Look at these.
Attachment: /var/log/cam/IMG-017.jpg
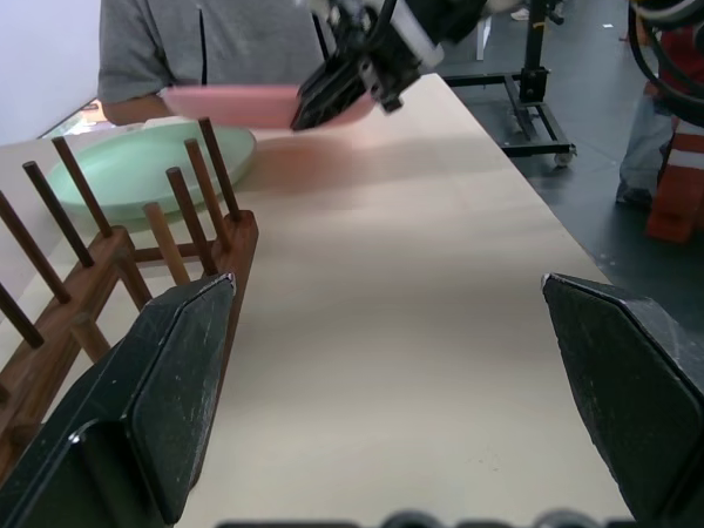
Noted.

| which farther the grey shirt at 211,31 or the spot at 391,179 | the grey shirt at 211,31 |
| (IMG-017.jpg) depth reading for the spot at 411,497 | 19 cm |
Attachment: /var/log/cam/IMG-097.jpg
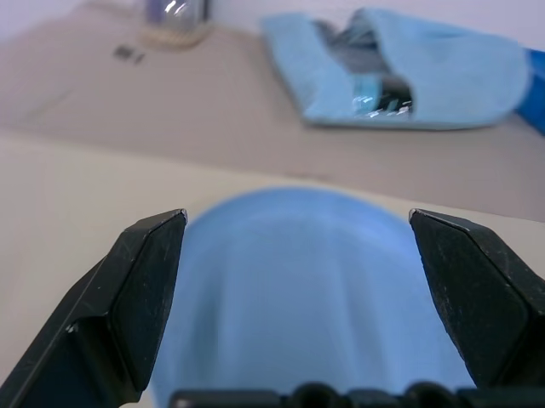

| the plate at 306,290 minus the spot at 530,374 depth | 15 cm |
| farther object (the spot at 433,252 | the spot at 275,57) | the spot at 275,57 |
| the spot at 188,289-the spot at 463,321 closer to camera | the spot at 463,321 |
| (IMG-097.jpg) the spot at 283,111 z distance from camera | 40 cm |
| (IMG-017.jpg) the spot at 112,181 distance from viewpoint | 45 cm |
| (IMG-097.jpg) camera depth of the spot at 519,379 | 6 cm |
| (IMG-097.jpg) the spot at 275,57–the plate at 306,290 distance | 31 cm |
